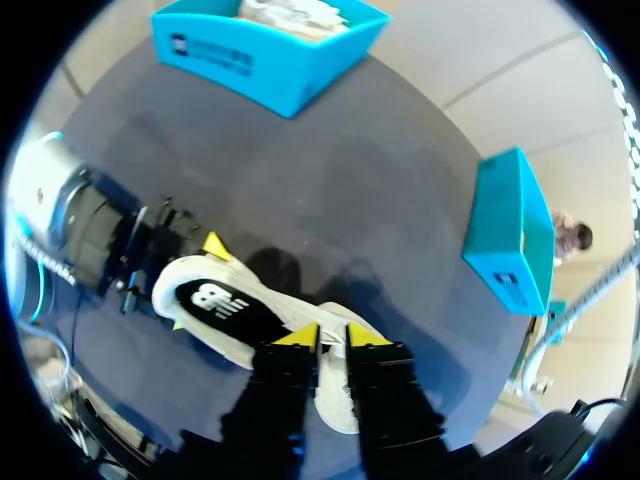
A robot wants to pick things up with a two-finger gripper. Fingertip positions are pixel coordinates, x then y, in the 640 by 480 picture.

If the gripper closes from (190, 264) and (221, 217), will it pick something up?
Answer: No

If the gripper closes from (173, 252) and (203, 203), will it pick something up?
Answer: Yes

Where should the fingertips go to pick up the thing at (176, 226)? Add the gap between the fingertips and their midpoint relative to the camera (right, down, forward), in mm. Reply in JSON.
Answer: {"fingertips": [[172, 243], [195, 208]], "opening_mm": 46, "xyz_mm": [-162, -21, 184]}

